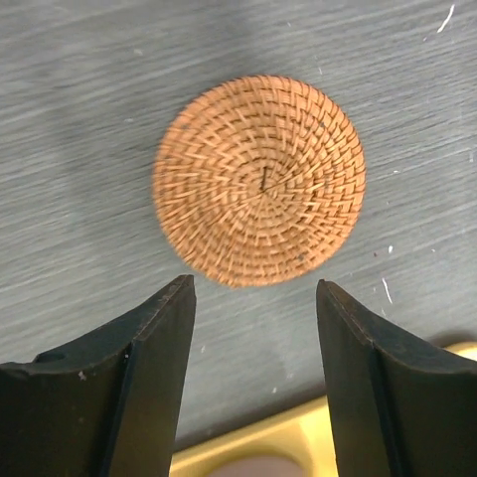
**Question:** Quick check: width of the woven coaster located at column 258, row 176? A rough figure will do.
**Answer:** Maybe 4 in.

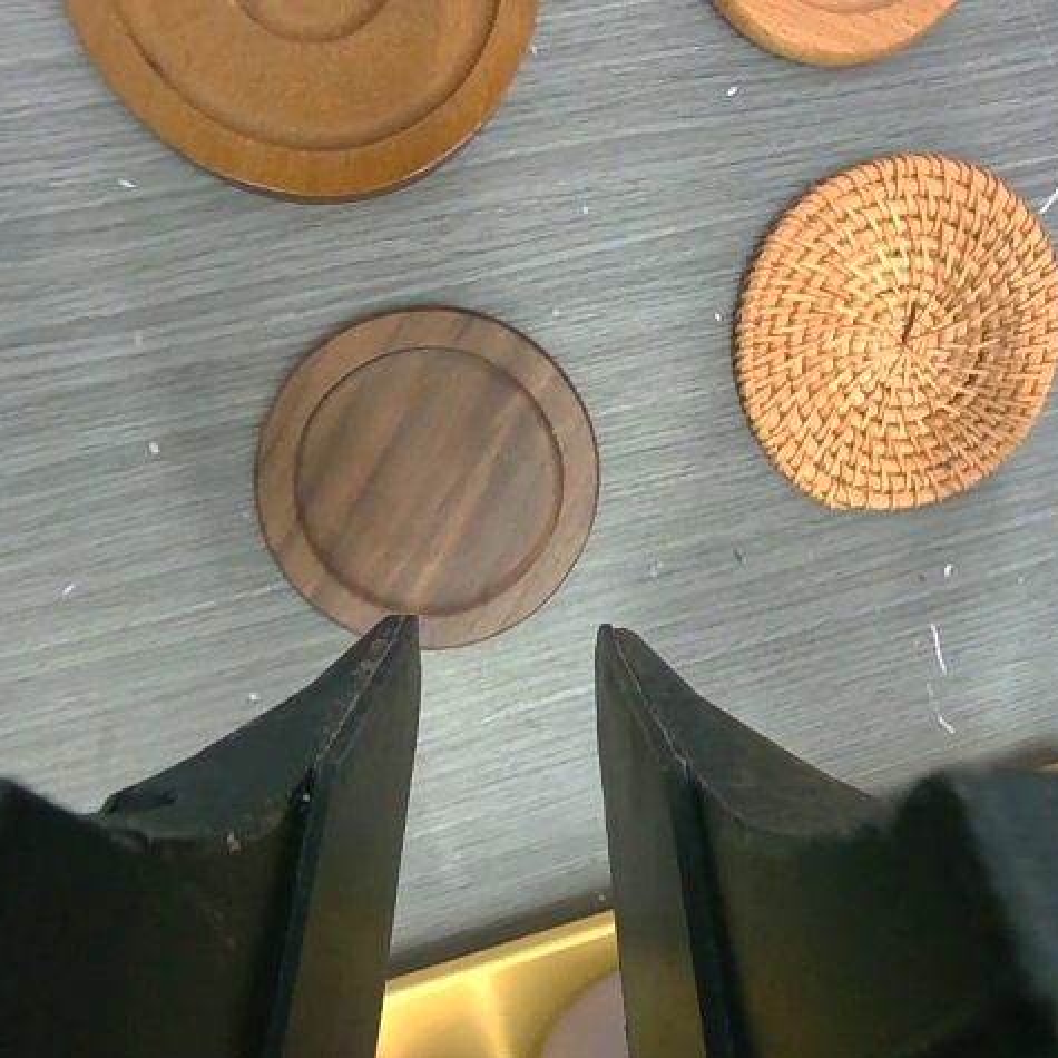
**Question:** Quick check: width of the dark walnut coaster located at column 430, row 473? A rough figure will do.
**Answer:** Maybe 3 in.

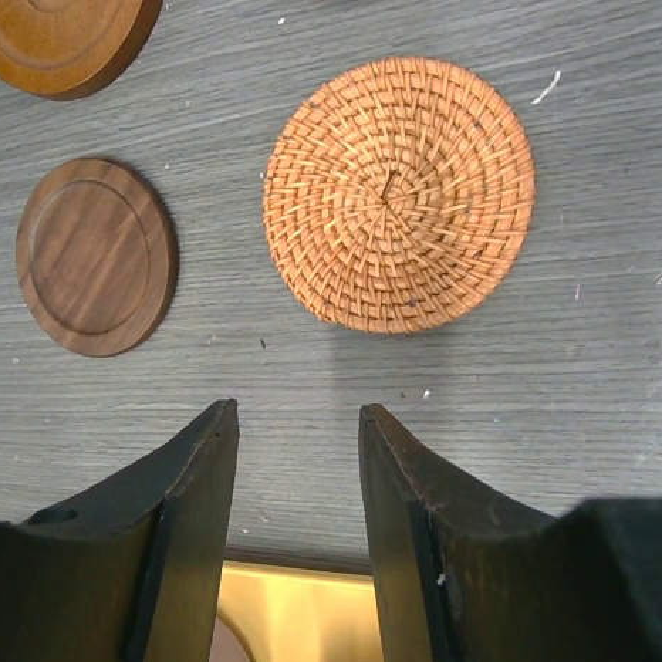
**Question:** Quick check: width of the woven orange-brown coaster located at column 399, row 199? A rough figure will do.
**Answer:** Maybe 4 in.

